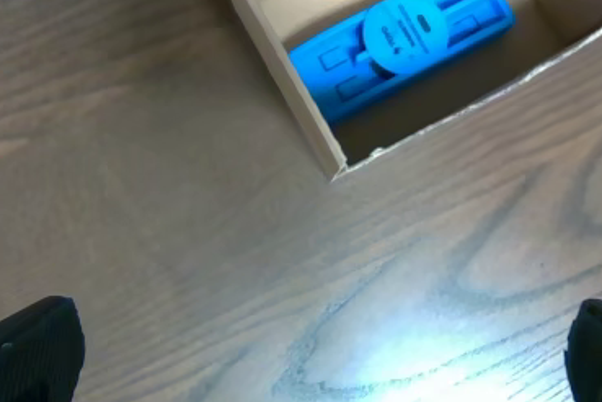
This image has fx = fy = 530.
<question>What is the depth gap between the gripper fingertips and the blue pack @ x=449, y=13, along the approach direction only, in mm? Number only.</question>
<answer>269</answer>
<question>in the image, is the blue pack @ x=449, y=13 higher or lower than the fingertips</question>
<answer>higher</answer>
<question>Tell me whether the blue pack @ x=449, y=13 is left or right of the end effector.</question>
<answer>right</answer>
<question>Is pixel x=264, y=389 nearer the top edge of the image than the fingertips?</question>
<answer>no</answer>
